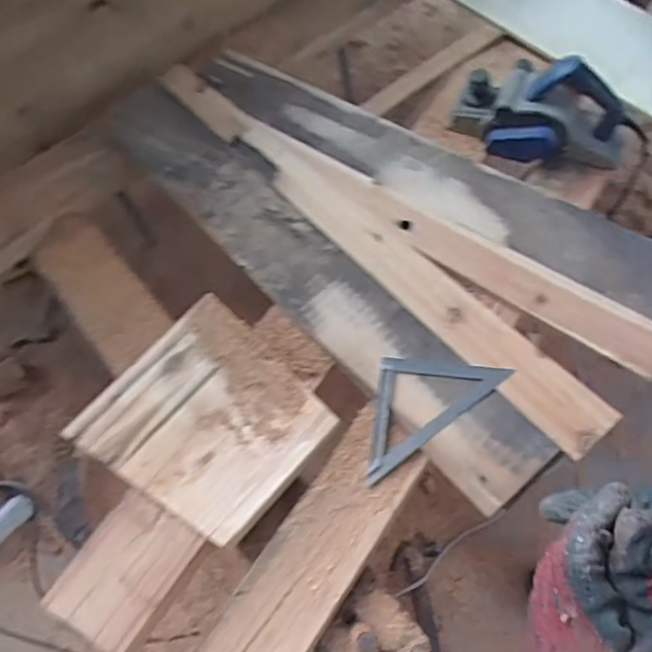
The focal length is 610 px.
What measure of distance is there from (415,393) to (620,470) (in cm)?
75.1

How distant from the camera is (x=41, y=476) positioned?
4.957 ft

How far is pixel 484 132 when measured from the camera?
118.7 centimetres

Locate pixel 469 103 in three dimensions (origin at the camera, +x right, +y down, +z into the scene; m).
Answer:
(0.278, -0.413, 1.195)

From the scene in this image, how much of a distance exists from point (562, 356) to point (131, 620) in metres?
1.162

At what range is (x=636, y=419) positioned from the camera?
1462mm

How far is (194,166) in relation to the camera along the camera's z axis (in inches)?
47.67

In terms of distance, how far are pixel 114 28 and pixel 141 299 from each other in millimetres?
663

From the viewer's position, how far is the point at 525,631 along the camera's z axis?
47.99 inches

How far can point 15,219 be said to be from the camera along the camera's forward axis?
1291 mm

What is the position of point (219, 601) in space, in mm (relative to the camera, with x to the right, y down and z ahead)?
(-229, 602, 1293)

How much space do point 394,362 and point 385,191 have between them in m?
0.356

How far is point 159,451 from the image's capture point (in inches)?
37.22

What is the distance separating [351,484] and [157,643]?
73.7 cm

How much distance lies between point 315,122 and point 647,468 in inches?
42.82

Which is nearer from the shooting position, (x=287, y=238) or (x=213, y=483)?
(x=213, y=483)

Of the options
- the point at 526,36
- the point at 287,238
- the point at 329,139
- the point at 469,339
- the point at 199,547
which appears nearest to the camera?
the point at 199,547

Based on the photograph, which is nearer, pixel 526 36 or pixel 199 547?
pixel 199 547

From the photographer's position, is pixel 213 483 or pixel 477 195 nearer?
pixel 213 483

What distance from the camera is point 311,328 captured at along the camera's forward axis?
3.394 ft

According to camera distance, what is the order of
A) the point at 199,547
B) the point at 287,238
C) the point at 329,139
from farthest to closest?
the point at 329,139 → the point at 287,238 → the point at 199,547

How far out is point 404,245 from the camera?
3.526ft

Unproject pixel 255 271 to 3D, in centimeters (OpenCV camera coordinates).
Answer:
(-11.3, -8.5, 109.8)
